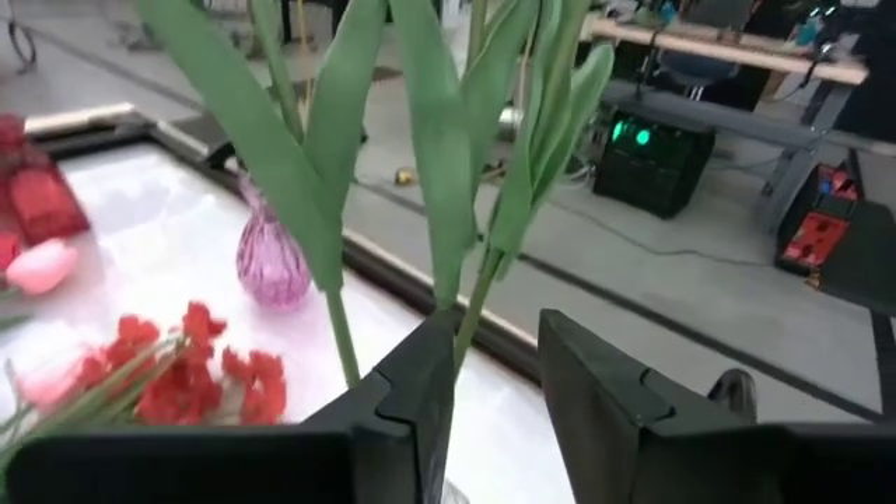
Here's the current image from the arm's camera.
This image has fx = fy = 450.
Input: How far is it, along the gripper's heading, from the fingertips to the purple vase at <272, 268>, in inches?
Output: 9.2 in
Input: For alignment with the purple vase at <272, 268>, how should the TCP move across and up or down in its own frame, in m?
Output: left 0.155 m, down 0.079 m
